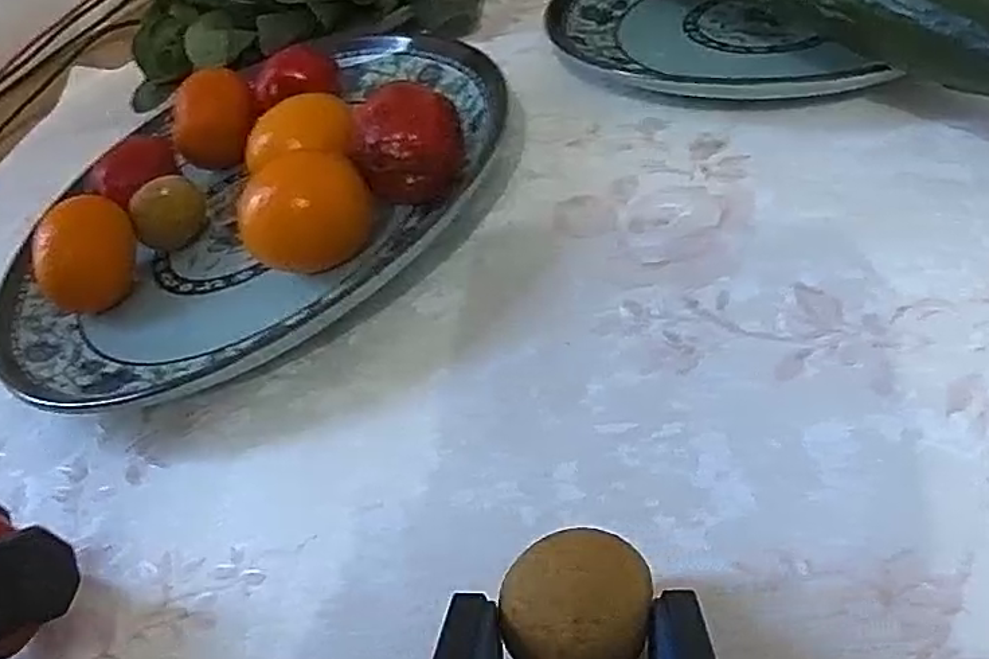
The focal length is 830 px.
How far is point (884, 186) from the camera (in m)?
0.193
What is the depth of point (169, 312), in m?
0.214
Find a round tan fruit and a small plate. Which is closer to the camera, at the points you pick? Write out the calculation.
Round tan fruit: at (575, 607), depth ≈ 11.3 cm
Small plate: at (711, 39), depth ≈ 25.4 cm
Depths: 11.3 < 25.4
Closer to the camera: round tan fruit
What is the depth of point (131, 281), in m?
0.228
